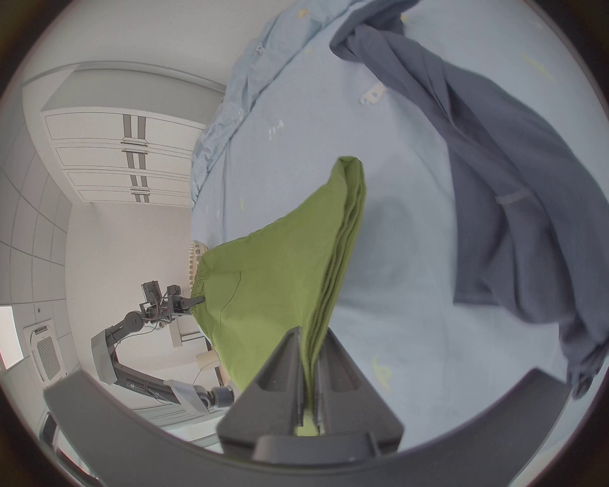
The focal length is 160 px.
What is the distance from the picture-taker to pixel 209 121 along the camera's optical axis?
37.62 inches

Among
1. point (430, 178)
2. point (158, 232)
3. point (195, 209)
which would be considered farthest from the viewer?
point (158, 232)

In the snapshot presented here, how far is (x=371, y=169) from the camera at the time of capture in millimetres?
169

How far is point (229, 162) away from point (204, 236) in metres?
0.41

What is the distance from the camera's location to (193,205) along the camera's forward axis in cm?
108.8

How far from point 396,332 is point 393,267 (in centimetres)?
7.0

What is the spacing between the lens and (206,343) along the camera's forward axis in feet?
9.17

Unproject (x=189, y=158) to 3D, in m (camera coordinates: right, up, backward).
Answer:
(-1.049, 0.787, -1.216)

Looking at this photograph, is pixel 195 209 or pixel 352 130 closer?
pixel 352 130

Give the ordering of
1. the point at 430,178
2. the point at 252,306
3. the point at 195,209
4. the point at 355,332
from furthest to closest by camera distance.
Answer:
the point at 195,209 > the point at 252,306 > the point at 355,332 > the point at 430,178

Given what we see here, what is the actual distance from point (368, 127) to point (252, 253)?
0.24 m

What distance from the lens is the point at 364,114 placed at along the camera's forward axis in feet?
0.56

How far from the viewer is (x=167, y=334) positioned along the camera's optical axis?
91.00 inches

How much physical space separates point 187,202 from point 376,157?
8.349ft

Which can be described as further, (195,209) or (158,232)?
(158,232)

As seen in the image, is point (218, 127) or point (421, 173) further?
point (218, 127)

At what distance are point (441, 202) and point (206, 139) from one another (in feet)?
3.07

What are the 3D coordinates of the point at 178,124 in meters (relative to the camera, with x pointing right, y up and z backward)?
(-0.914, 0.870, -0.842)

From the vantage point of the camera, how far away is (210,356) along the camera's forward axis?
2.47 m

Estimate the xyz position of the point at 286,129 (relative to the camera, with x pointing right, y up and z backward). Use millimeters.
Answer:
(-35, 228, -287)

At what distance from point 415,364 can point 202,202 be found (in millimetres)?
1060

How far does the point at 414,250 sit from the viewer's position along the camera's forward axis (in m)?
0.14

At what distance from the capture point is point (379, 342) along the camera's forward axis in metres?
0.16
